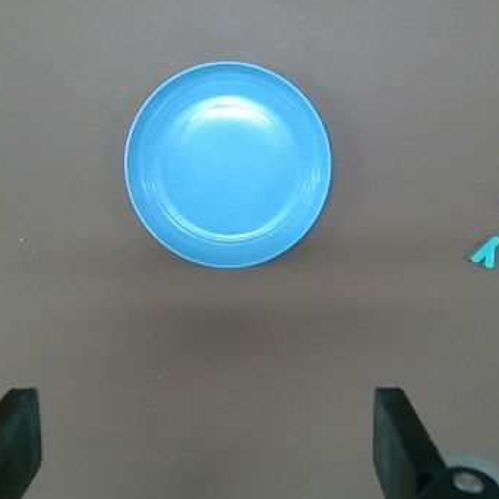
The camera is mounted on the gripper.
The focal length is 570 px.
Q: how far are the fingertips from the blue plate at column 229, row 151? Something like 15.9 in.
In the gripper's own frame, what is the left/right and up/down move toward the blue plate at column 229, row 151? Move 0.2 in to the left and 2.4 in up.
